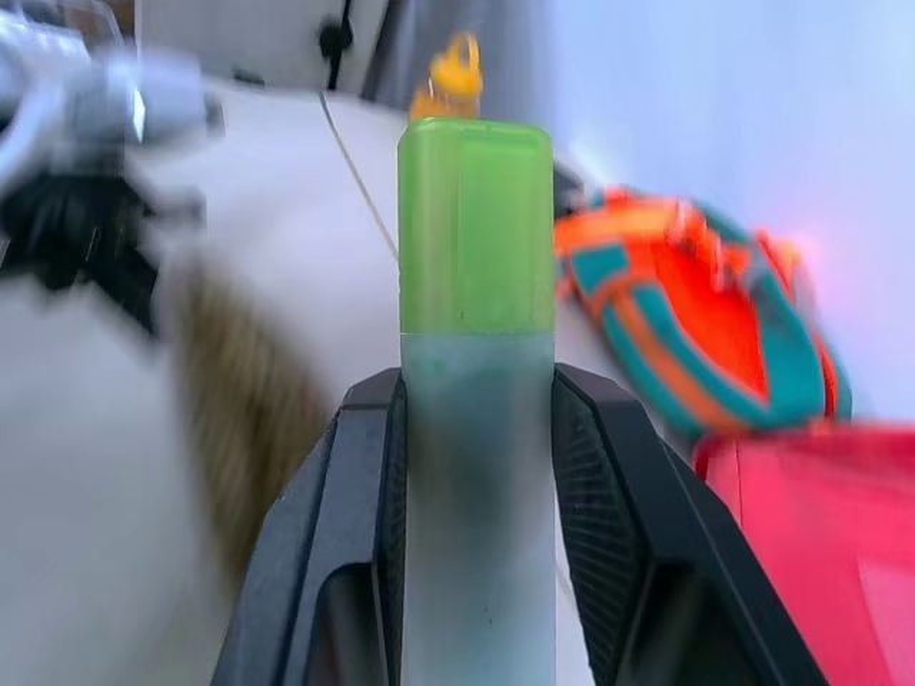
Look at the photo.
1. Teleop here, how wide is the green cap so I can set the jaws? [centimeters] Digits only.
2.5
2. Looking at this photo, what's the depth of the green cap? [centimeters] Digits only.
8.8
